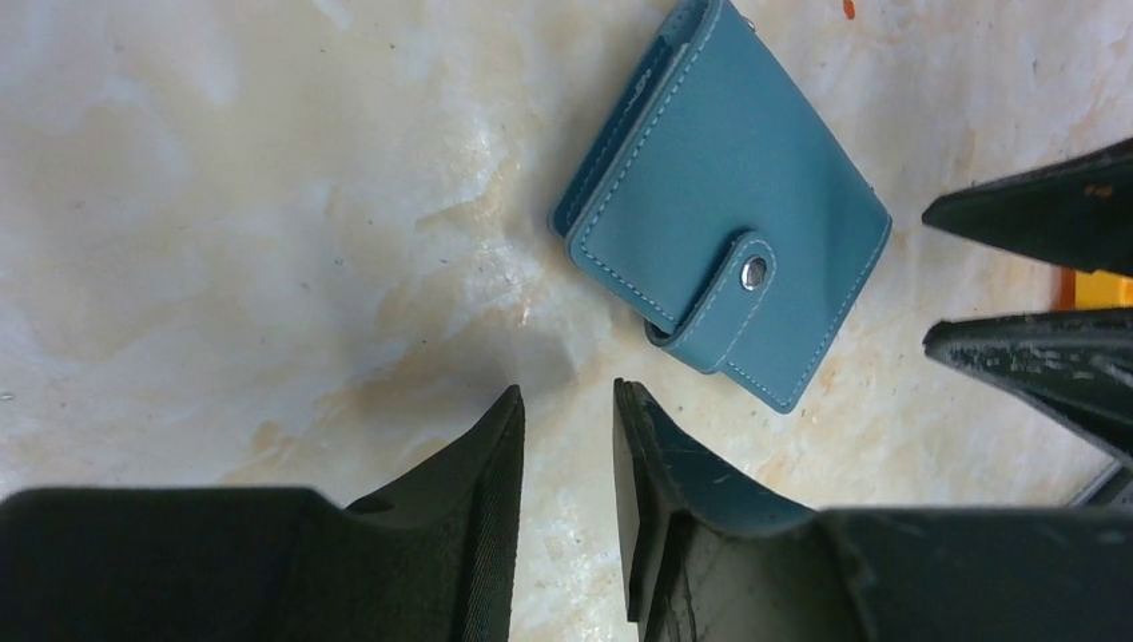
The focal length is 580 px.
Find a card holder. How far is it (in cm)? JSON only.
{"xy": [722, 220], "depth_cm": 15.1}
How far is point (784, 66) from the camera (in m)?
0.176
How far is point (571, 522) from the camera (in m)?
0.174
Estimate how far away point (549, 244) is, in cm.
14.9
